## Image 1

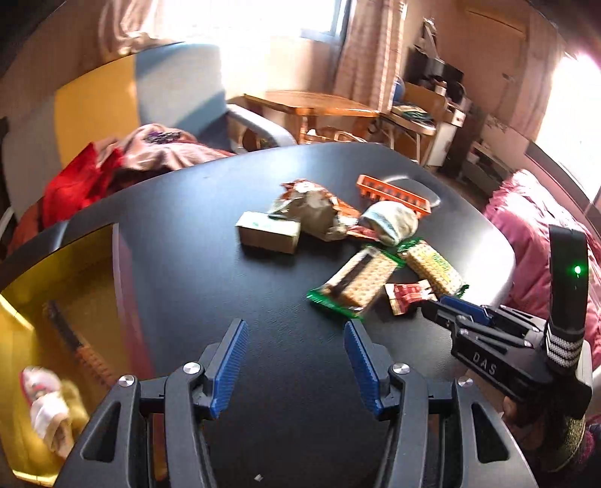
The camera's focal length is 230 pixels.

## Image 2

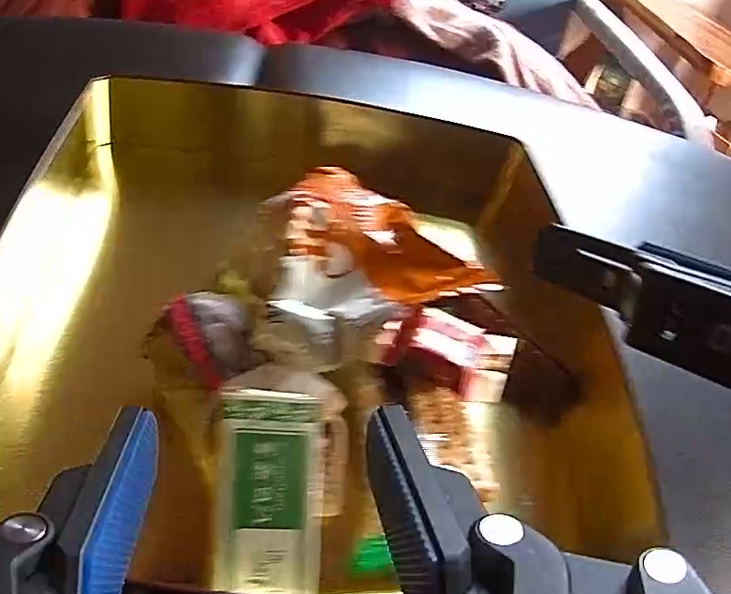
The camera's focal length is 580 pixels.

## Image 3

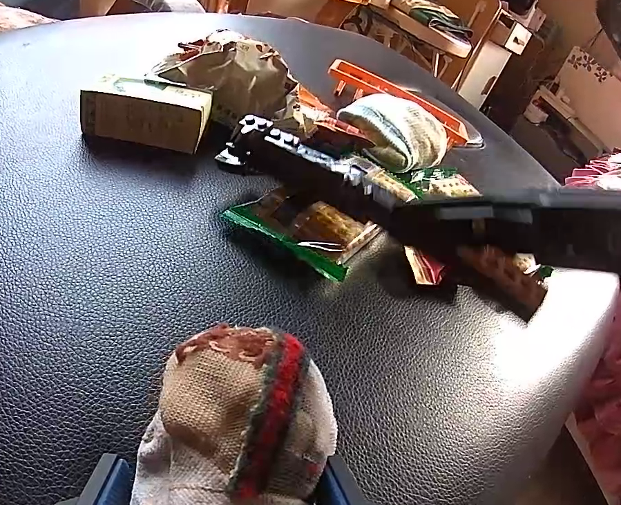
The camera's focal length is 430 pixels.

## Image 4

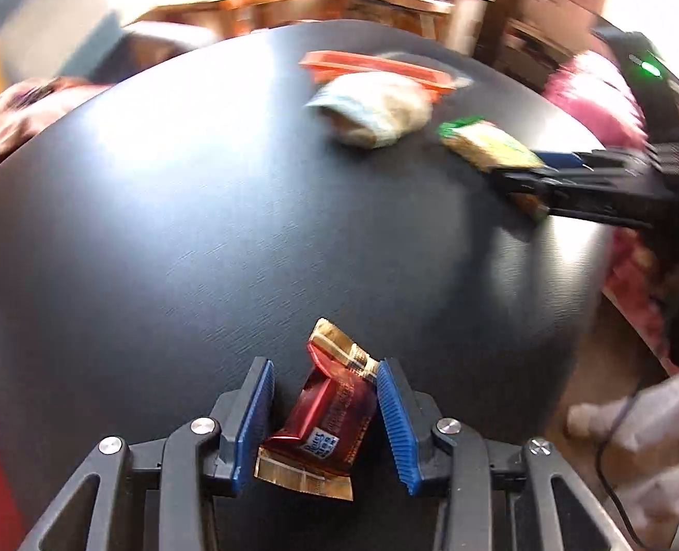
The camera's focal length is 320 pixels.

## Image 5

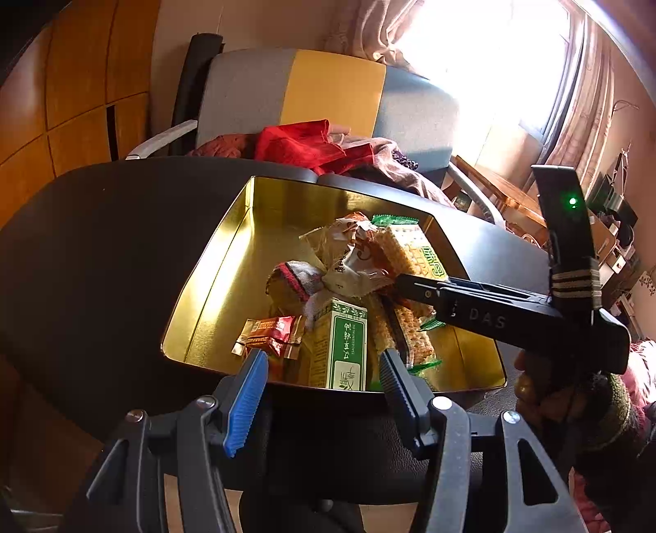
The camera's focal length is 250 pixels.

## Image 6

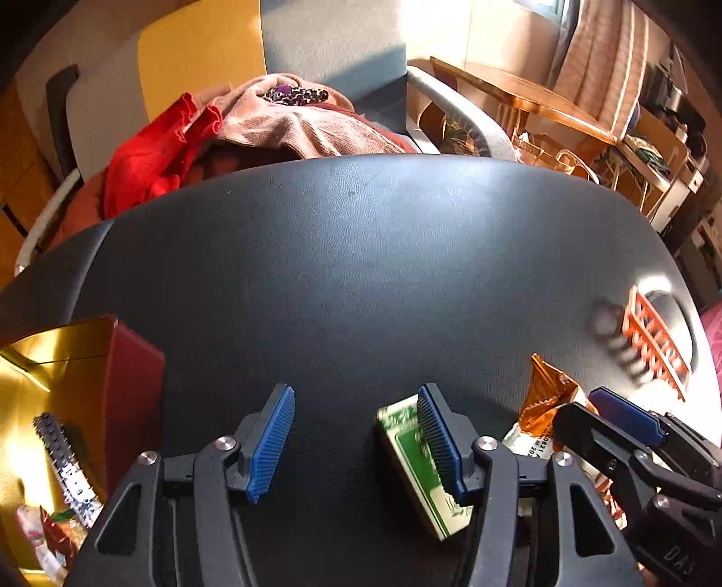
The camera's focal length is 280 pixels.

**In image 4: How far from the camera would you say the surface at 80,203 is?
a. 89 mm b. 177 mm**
b

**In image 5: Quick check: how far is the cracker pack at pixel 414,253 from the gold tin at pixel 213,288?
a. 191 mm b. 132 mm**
a

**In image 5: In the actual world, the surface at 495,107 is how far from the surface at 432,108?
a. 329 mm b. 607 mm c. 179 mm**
b

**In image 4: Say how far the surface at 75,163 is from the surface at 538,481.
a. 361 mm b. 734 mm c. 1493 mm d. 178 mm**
a

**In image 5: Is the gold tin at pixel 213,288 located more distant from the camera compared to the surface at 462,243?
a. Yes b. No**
b

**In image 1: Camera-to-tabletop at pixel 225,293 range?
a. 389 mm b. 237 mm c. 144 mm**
b

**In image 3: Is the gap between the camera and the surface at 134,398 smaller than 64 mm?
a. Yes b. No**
b

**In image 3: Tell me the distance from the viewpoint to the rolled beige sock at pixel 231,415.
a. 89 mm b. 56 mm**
a

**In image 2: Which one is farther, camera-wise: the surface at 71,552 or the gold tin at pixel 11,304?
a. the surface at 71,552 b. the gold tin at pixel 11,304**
b

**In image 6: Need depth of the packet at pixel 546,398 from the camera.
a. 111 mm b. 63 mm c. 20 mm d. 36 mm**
a

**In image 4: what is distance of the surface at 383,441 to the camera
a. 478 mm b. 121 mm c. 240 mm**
b

